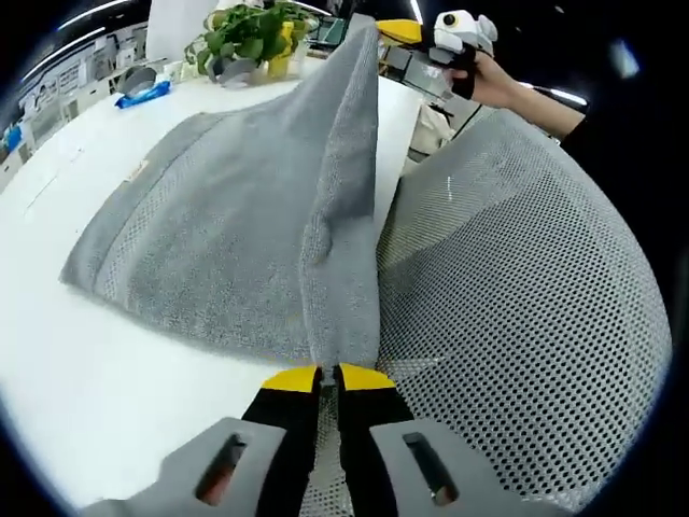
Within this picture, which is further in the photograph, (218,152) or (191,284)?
(218,152)

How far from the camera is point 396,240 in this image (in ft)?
0.765

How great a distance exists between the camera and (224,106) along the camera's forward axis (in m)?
0.332

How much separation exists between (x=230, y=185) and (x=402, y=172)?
26.8 cm

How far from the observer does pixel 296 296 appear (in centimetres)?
16.5

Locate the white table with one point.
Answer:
(86, 377)

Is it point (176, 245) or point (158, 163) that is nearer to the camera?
point (176, 245)

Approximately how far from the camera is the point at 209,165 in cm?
21.4

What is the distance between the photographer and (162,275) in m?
0.139

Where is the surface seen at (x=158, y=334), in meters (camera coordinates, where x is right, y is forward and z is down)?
(-0.124, 0.117, 0.050)

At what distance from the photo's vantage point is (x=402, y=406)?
0.067 meters

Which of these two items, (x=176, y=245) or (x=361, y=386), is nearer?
(x=361, y=386)

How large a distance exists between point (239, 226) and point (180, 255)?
58 millimetres

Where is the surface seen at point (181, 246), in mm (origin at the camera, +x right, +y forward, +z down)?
(-129, 157, -13)

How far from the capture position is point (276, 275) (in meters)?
0.170

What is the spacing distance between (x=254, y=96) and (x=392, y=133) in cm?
32.0

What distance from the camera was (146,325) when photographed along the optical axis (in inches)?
4.56

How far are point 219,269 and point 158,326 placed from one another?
6.6cm
